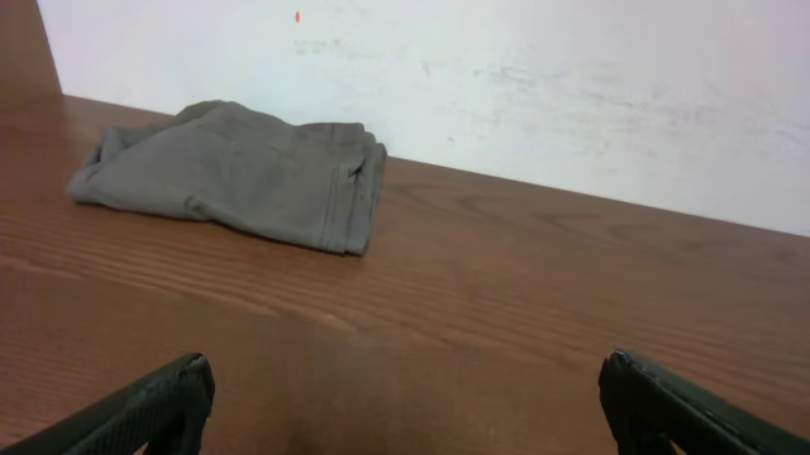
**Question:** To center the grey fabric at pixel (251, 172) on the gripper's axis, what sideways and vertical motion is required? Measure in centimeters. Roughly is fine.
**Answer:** 17 cm to the left; 7 cm down.

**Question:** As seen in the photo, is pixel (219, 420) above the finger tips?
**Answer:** No.

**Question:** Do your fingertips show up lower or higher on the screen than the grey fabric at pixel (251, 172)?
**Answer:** Lower.

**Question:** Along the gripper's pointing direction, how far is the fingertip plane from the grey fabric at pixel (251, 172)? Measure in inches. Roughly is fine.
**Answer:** Roughly 13 in.

